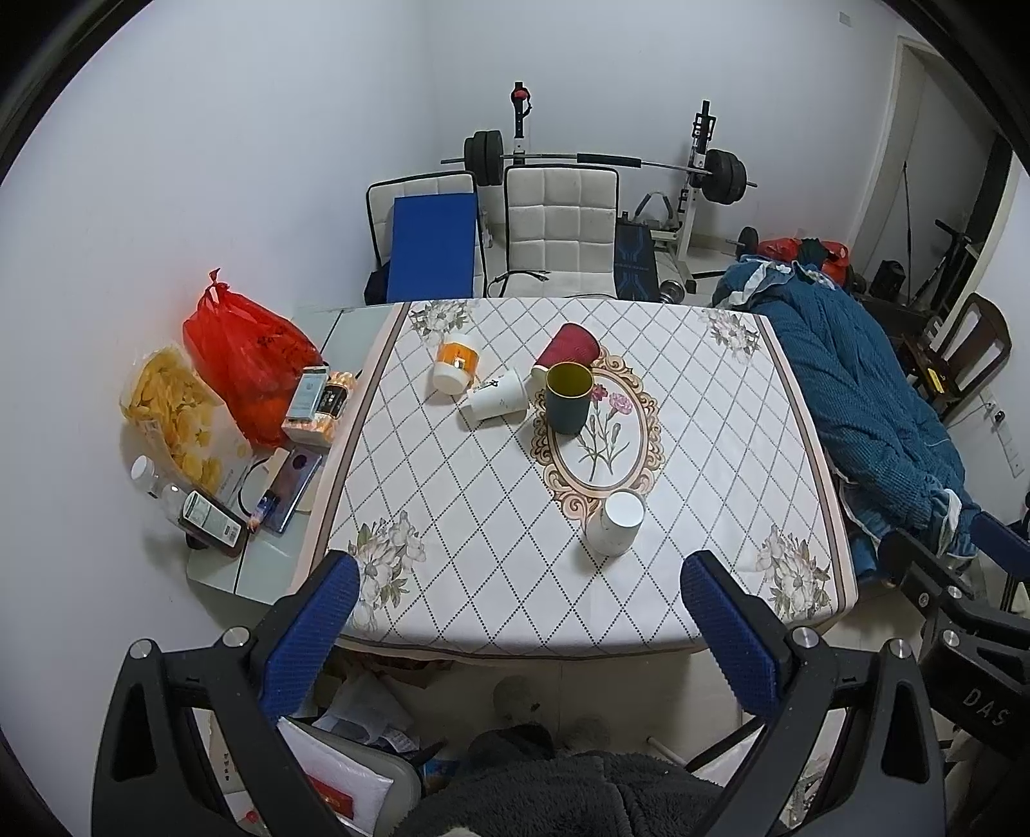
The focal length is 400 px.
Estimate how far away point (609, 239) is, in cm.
131.0
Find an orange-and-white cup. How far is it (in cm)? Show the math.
Position in the image: (456, 364)
Edges: (448, 395), (464, 334)
Size in pixels = sqrt((464 - 448)**2 + (395 - 334)**2) = 63 px
Actual size ~ 11.2 cm
Depth = focal length * actual size / size in pixels = 400 * 11.2 / 63 = 71.1 cm
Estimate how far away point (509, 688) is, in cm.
99.7
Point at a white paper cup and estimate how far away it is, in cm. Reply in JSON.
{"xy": [613, 527], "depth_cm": 47.1}
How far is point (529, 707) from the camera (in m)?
0.94
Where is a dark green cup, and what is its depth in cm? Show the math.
Position in the image: (570, 382)
Edges: (566, 434), (571, 362)
Size in pixels = sqrt((571 - 566)**2 + (434 - 362)**2) = 72 px
Actual size ~ 11.3 cm
Depth = focal length * actual size / size in pixels = 400 * 11.3 / 72 = 62.8 cm
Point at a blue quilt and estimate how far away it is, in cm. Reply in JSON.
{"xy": [842, 393], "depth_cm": 109.1}
